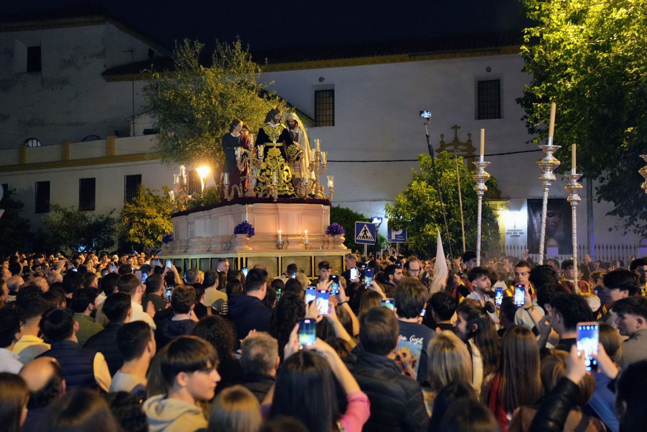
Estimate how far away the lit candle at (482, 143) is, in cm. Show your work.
Edge pixels: (482, 128), (481, 161)
Actual span ≈ 38.4 cm
Span in pixels = sqrt((482 - 481)^2 + (161 - 128)^2) = 33 px
Focal length ≈ 740 px
Depth = focal length * actual span / span in pixels = 740 * 38.4 / 33 = 861.1 cm
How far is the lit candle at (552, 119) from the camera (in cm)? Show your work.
Edge pixels: (553, 102), (550, 137)
Actual span ≈ 39.4 cm
Span in pixels = sqrt((553 - 550)^2 + (137 - 102)^2) = 35 px
Depth = focal length * actual span / span in pixels = 740 * 39.4 / 35 = 833.0 cm
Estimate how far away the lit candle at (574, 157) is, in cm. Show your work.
Edge pixels: (573, 143), (573, 174)
Actual span ≈ 37.9 cm
Span in pixels = 174 - 143 = 31 px
Depth = focal length * actual span / span in pixels = 740 * 37.9 / 31 = 904.7 cm
